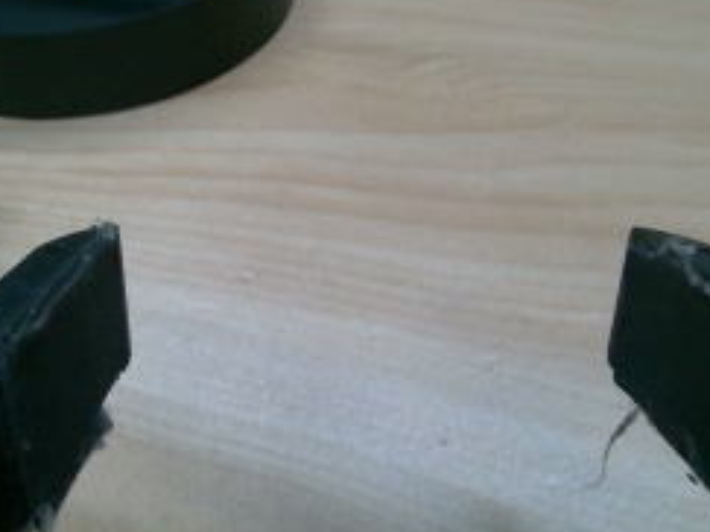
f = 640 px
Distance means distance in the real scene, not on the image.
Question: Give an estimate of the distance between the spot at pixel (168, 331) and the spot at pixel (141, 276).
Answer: The Euclidean distance from the spot at pixel (168, 331) to the spot at pixel (141, 276) measures 2 centimetres.

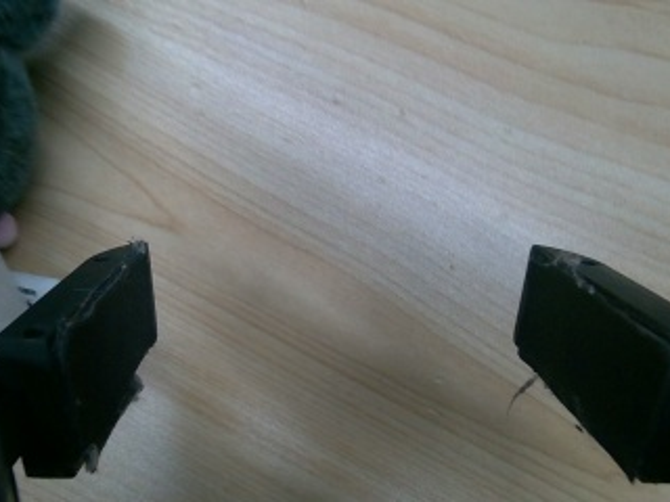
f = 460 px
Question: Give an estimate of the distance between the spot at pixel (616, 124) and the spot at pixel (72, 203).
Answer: The Euclidean distance from the spot at pixel (616, 124) to the spot at pixel (72, 203) measures 16 centimetres.

